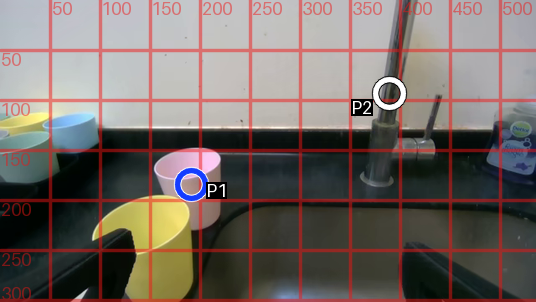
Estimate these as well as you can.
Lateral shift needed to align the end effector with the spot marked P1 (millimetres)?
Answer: 86 to the left
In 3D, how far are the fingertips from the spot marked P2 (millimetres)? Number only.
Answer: 334
